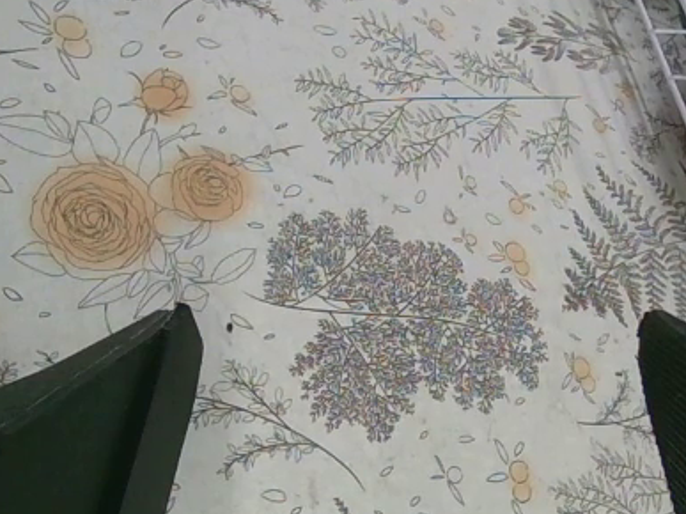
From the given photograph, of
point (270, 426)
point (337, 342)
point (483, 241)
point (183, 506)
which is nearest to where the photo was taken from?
point (183, 506)

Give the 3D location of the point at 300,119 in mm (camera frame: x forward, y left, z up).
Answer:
(311, 17, 56)

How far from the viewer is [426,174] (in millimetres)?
332

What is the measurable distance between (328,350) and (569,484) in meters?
0.120

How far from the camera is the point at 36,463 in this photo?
92mm

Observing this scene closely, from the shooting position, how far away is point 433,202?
32.9 cm

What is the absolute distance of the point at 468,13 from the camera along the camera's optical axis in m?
0.379

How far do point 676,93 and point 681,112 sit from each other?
0.011m

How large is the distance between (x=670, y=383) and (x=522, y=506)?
0.630ft

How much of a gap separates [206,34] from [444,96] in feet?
0.370

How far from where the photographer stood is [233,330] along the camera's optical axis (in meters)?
0.270

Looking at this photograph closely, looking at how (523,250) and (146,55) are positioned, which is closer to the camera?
(146,55)

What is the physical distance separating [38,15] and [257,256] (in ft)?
0.374

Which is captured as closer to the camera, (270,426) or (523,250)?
(270,426)

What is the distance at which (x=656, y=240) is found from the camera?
390mm

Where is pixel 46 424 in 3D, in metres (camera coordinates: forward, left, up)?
(0.095, 0.035, -0.020)

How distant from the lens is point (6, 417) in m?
0.094

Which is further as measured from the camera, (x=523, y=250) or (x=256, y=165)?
(x=523, y=250)

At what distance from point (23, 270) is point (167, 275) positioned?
4.4 cm

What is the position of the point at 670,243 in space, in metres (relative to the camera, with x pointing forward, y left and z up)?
(0.395, -0.177, 0.007)

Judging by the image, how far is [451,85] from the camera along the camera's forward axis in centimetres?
35.8

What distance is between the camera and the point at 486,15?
0.386 meters

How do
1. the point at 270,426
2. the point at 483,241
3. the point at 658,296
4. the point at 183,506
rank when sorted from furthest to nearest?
the point at 658,296 > the point at 483,241 > the point at 270,426 > the point at 183,506
